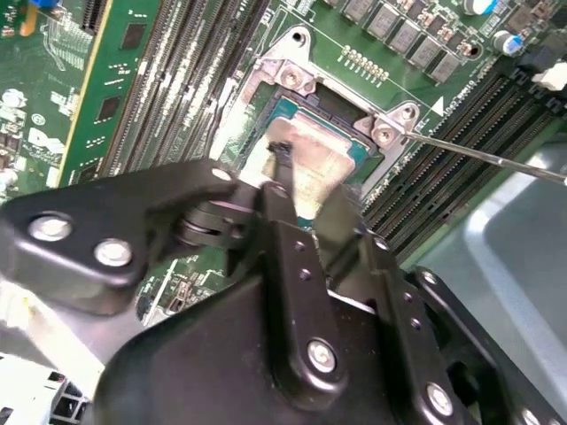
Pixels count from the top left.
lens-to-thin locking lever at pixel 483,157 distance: 0.11m
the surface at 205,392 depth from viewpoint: 0.05m
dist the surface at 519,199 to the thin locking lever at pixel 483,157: 0.07m
